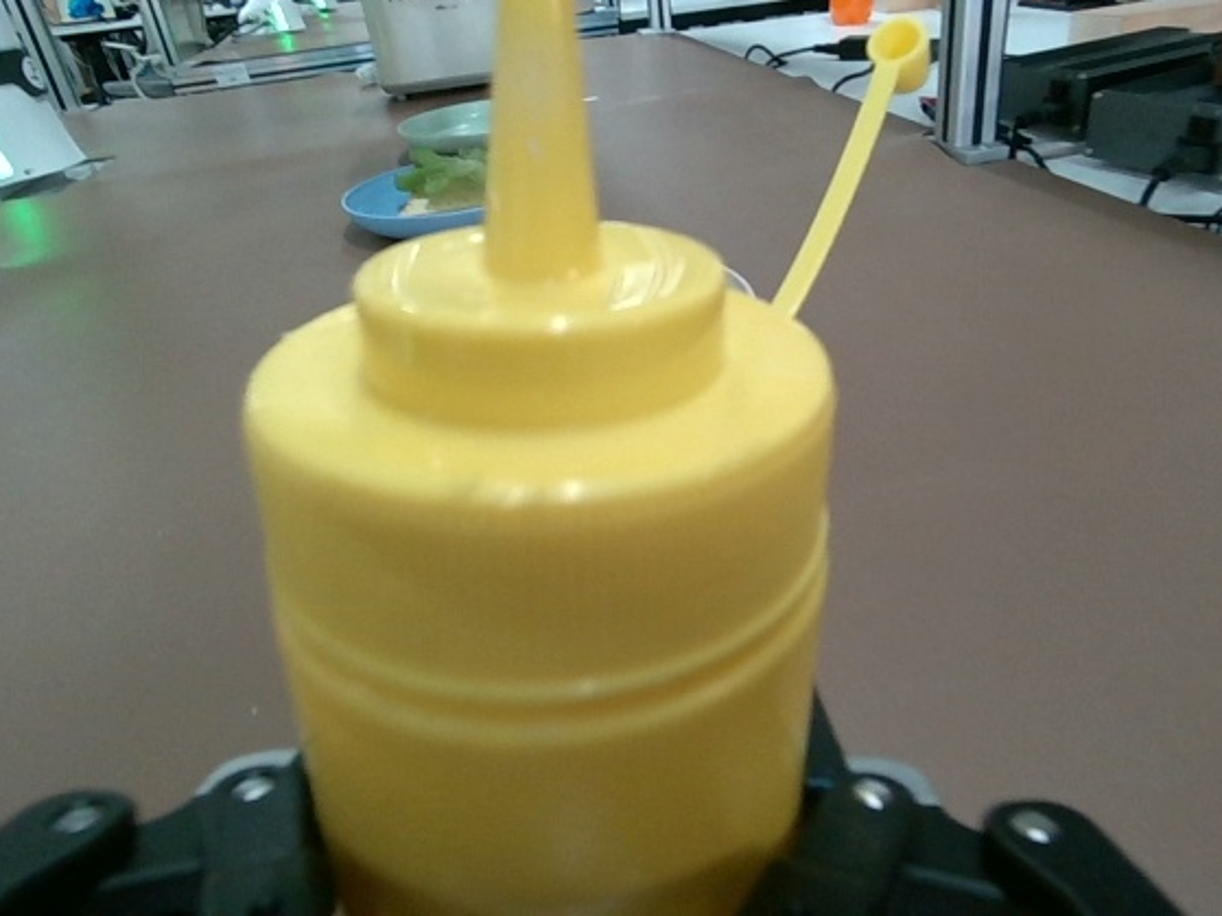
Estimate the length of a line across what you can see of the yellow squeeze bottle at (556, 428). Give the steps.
Physical size ~ 5.4 cm
Edges: (245, 428), (829, 428)
Size in pixels = 829 - 245 = 584 px
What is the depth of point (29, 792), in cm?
24.5
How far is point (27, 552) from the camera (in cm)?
35.2
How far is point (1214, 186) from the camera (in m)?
0.60
